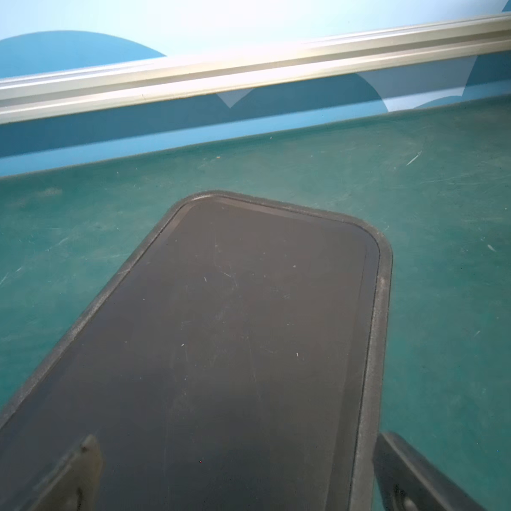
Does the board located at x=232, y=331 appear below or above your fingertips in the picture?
above
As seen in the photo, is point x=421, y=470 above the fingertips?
no
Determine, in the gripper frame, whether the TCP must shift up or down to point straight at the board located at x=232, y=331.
down
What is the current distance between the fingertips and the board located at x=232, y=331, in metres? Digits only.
0.093
